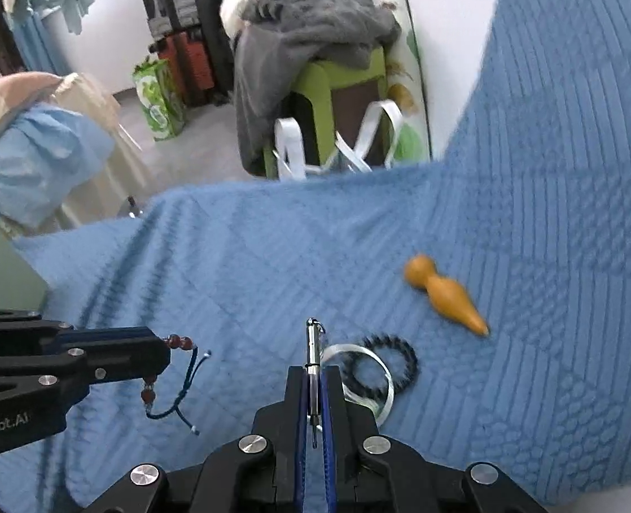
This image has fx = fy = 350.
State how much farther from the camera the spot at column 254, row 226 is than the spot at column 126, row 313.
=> 64 millimeters
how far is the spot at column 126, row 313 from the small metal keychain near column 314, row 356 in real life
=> 235 millimeters
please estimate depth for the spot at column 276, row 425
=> 86 millimeters
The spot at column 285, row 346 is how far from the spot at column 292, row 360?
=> 13 millimeters
